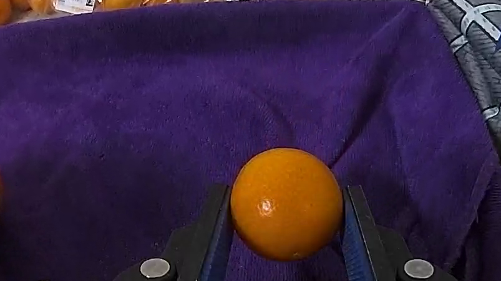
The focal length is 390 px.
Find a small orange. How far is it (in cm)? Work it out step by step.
Location: (284, 195)
Edges: (230, 204), (342, 204)
Span in the image = 342 - 230 = 112 px
Actual span ≈ 3.2 cm
Depth = focal length · actual span / span in the image = 390 · 3.2 / 112 = 11.1 cm
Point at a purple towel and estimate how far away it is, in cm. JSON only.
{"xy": [108, 122], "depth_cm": 19.6}
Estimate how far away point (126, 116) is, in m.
0.200
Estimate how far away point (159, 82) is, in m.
0.217
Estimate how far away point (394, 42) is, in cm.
19.6
